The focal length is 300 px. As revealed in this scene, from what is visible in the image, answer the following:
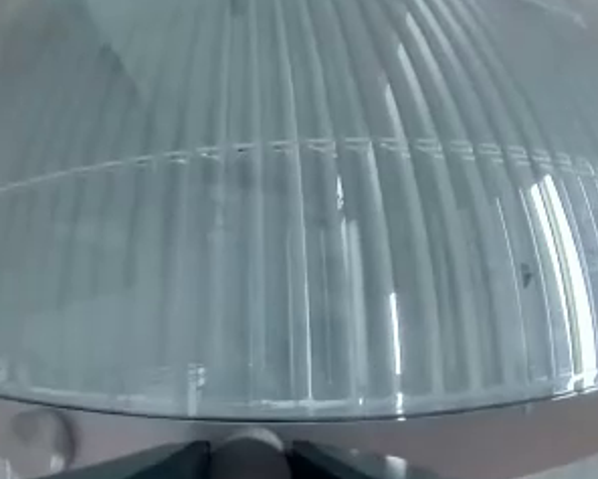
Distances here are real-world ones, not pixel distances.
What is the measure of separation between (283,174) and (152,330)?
0.12m

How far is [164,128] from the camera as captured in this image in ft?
0.65

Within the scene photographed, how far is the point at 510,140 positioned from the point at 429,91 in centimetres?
6.5

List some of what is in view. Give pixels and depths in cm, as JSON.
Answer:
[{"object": "small round knob", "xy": [251, 469], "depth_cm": 9.3}]

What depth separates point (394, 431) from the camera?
0.12 m

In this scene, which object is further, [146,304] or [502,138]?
[502,138]

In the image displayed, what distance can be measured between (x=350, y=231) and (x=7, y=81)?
15.49 inches

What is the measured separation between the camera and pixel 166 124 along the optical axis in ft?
0.66

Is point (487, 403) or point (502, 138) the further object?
point (502, 138)

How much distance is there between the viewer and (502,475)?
0.11m

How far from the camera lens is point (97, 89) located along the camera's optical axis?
22.0 cm

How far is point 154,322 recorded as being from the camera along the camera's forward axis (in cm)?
14.2

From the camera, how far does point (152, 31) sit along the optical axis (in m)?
0.25

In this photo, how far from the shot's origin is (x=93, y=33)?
257mm

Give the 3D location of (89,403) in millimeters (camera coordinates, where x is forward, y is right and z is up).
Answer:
(117, -105, -81)

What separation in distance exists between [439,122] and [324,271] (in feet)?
0.44

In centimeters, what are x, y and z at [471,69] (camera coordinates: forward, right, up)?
(23.0, 14.1, 14.0)

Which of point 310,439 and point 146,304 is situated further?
point 146,304
